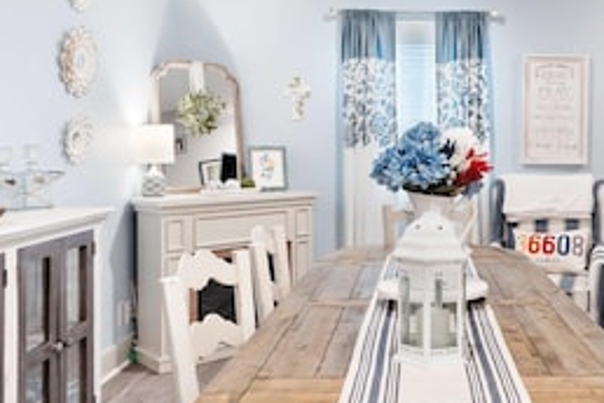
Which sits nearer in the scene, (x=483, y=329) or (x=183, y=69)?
(x=483, y=329)

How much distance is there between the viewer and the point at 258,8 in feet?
15.2

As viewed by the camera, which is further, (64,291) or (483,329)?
(64,291)

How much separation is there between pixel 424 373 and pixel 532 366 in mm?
251

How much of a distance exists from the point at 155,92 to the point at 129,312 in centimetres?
135

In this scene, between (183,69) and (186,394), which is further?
(183,69)

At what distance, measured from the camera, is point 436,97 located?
4468 millimetres

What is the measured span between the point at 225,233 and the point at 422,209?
237cm

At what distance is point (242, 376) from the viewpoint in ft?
4.83

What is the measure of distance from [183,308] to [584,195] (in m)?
3.20

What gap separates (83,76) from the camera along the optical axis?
350 cm

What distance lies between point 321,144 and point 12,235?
265 cm

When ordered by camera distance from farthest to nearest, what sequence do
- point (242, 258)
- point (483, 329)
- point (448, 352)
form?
1. point (242, 258)
2. point (483, 329)
3. point (448, 352)

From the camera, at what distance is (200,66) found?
14.9 ft

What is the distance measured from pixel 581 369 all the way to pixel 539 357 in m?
0.11

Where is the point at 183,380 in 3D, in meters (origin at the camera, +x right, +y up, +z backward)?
(-0.26, -0.42, -1.68)

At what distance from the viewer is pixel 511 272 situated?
240 cm

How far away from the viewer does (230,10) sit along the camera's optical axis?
4648mm

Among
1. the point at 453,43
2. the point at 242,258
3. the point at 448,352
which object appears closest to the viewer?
the point at 448,352

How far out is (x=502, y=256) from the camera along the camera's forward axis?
9.07 feet

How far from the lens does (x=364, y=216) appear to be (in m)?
4.59

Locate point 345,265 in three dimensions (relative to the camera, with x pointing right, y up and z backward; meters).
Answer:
(0.19, -0.25, -2.64)

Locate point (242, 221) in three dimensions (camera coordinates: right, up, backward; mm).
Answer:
(-321, -109, -4131)
